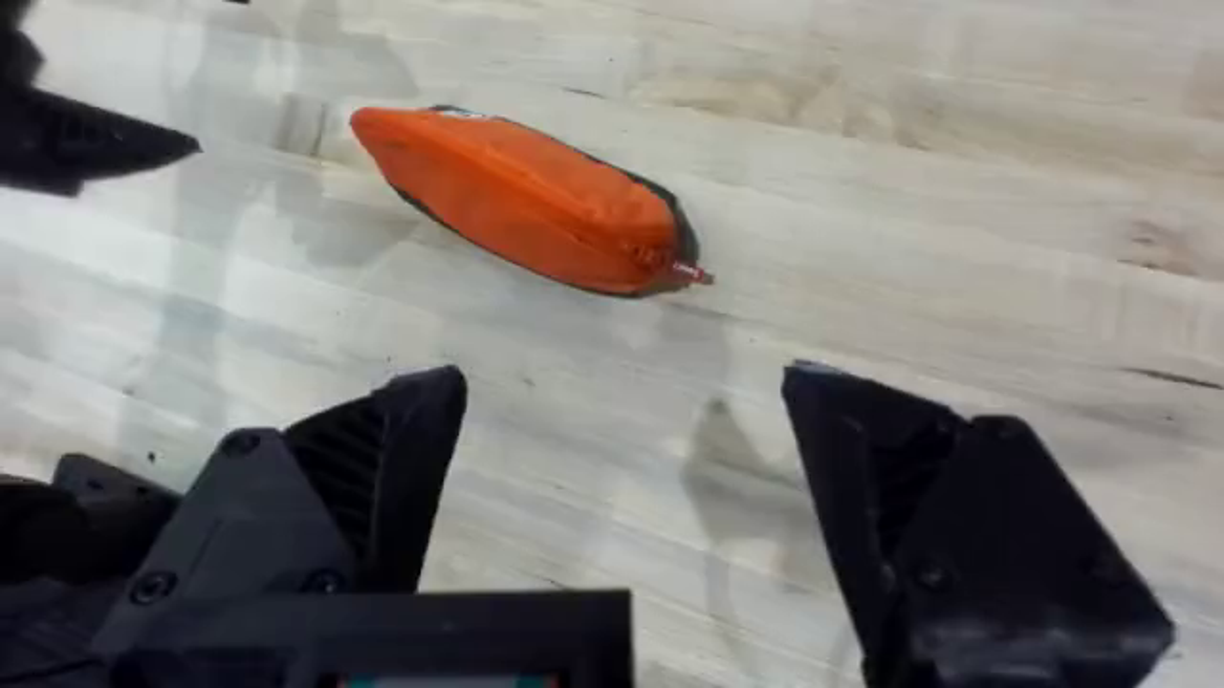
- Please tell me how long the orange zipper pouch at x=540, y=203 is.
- Around 25.6 cm
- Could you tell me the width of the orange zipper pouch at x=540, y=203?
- Around 8.3 cm
